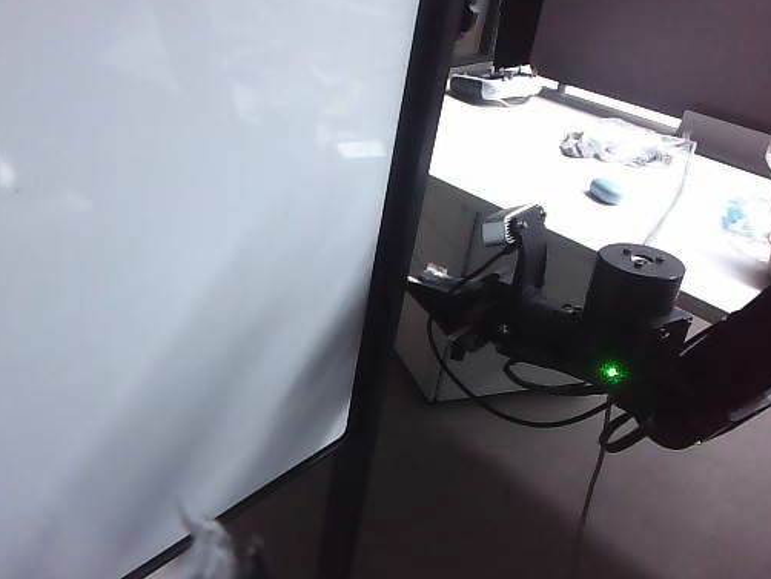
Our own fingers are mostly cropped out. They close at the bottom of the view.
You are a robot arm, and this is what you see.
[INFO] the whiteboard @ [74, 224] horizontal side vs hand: Left
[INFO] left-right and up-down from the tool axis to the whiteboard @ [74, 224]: Left 12.3 cm, down 8.1 cm
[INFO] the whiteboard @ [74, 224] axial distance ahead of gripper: 29.8 cm
